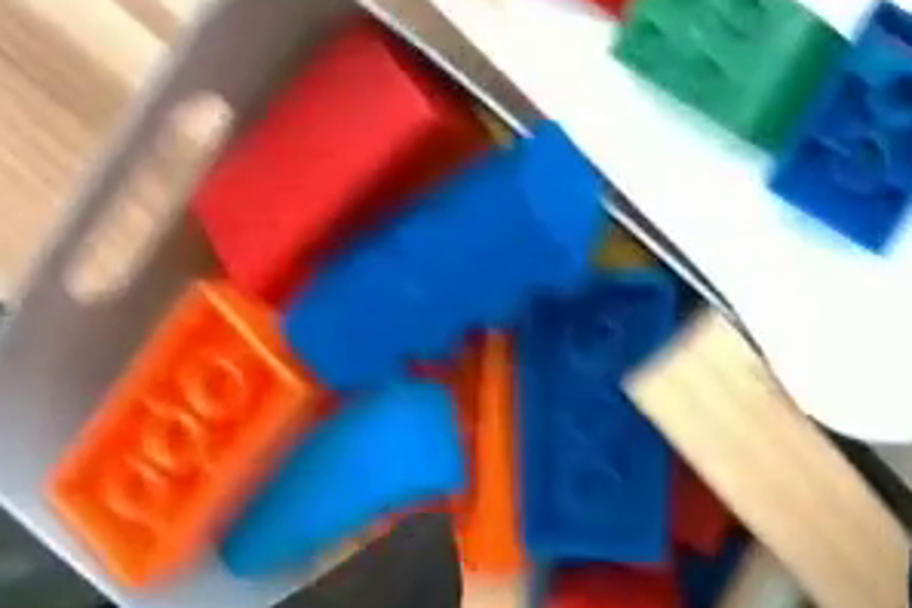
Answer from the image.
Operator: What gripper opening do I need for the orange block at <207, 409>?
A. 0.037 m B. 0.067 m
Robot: A
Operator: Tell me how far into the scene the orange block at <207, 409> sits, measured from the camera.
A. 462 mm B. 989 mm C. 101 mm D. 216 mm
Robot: D
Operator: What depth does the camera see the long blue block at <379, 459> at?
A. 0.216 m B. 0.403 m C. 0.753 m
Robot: A
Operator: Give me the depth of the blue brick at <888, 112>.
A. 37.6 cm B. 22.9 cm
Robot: B
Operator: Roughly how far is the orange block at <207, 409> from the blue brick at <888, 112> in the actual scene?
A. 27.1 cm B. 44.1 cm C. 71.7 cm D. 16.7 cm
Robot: D
